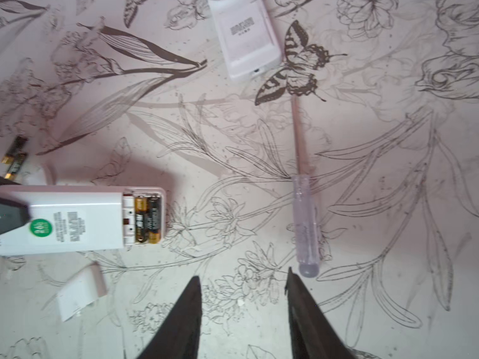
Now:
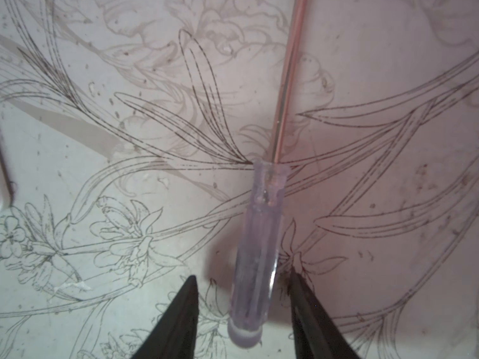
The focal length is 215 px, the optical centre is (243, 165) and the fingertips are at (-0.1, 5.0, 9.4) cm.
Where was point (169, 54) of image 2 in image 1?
[252, 129]
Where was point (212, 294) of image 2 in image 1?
[271, 252]
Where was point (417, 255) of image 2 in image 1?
[387, 226]
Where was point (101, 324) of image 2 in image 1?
[204, 272]
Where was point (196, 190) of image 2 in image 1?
[263, 192]
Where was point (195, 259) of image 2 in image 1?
[261, 231]
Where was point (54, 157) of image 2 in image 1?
[191, 177]
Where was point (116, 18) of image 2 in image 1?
[229, 115]
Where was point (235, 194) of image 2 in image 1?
[283, 194]
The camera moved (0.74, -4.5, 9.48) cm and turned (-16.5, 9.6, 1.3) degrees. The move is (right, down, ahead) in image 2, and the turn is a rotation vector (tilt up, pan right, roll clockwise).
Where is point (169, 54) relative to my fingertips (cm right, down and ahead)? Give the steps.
In image 1: (252, 129)
Lens distortion: small
Corrected for the turn = (252, 129) rotated by (16.5, -9.6, -1.3) degrees = (213, 60)
Shift in x = 213 - 169 = 44 px
Pixels from centre = 213 - 243 = -30 px
Depth = (focal length · move right - pixels from centre · move ahead) / shift = (215 · 0.74 - (-30) · 9.48) / 44 = (159.1 - (-284.4)) / 44 = 443.5 / 44 = 10.1 cm
Right of the camera ≈ -3.5 cm
Down from the camera ≈ -4.9 cm
From the fingertips = (right, down, depth) - fingertips = (-3.5, -4.9, 10.1) - (-0.1, 5.0, 9.4) = (-3.4, -9.9, 0.7) cm
Would closing now pinch that exact spot? no
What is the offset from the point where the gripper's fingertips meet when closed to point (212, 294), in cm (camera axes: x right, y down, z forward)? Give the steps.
In image 1: (271, 252)
Lens distortion: small
Corrected for the turn = (271, 252) rotated by (16.5, -9.6, -1.3) degrees = (235, 185)
Shift in y = 185 - 294 = -109 px
Pixels from centre = 185 - 165 = 20 px
Depth = (focal length · move down - pixels from centre · move ahead) / shift = (215 · (-4.5) - 20 · 9.48) / (-109) = (-967.5 - 189.6) / (-109) = -1157.1 / (-109) = 10.6 cm
Right of the camera ≈ -1.5 cm
Down from the camera ≈ 6.0 cm
From the fingertips = (right, down, depth) - fingertips = (-1.5, 6.0, 10.6) - (-0.1, 5.0, 9.4) = (-1.4, 1.0, 1.2) cm
Would closing now pinch that exact spot? maybe
